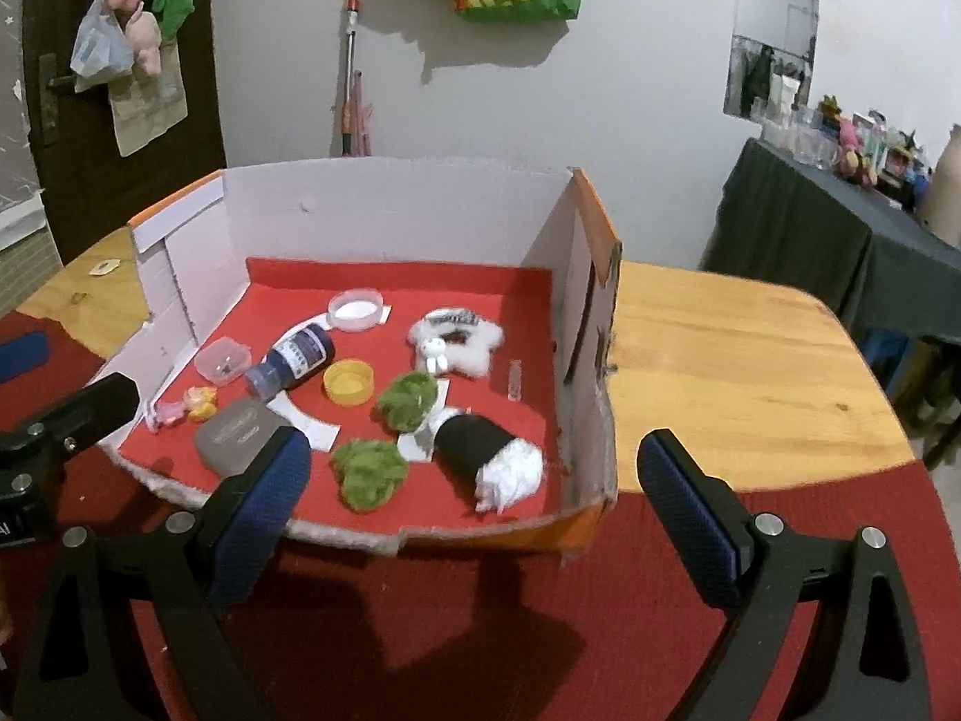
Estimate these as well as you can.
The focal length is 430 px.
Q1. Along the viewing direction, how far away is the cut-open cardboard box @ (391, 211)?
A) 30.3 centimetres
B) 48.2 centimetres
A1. A

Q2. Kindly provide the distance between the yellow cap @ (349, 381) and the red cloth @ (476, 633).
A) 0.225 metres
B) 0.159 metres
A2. B

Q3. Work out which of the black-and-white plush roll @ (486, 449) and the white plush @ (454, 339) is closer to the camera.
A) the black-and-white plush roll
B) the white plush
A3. A

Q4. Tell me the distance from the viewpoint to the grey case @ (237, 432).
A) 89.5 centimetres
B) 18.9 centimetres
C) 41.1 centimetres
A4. B

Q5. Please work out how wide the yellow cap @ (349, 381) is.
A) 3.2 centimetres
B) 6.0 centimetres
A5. A

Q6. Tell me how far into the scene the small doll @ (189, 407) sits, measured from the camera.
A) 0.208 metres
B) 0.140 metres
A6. A

